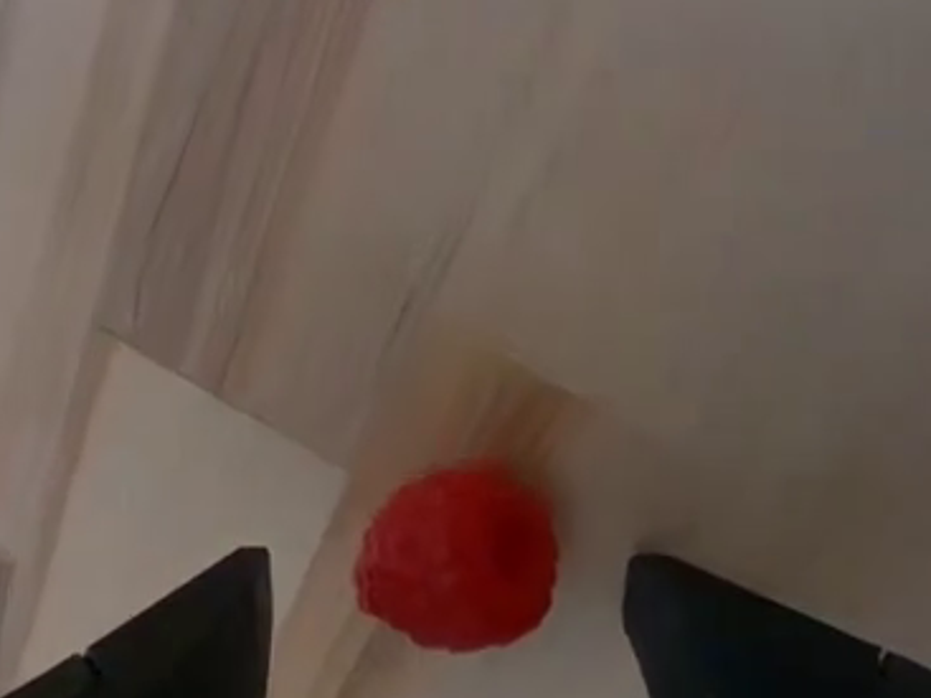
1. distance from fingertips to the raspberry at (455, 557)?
Something like 14 millimeters.
